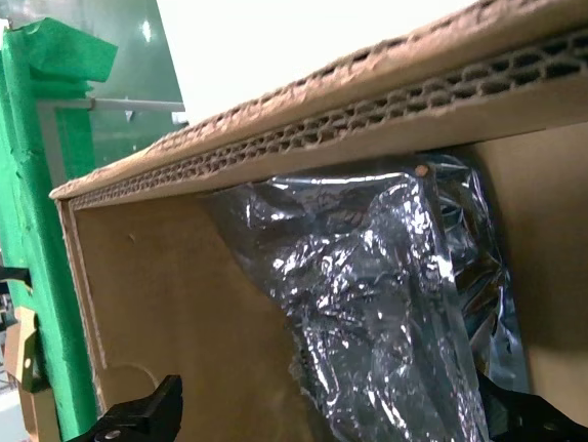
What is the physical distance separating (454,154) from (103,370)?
0.699 feet

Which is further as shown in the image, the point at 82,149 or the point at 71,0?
the point at 71,0

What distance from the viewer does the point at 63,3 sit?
2.528 metres

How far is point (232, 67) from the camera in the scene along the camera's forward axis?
0.336 metres

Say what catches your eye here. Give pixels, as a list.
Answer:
- packaging (374,317)

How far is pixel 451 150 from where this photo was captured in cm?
20.0

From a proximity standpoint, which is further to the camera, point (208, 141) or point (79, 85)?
point (79, 85)

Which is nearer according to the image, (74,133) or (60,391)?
(60,391)

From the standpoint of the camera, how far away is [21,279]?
107.0cm

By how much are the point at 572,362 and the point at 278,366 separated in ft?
0.593

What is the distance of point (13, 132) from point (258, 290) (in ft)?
2.939

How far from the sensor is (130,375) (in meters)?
0.222

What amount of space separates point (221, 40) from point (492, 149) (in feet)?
0.806

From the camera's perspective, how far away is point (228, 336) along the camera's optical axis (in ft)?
0.874

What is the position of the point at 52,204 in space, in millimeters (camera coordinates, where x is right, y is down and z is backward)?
(-554, -38, -910)

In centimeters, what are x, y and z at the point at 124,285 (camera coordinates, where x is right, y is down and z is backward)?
(-9.4, 3.6, -22.1)

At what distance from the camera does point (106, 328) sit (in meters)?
0.213

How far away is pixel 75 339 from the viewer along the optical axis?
95.1 cm
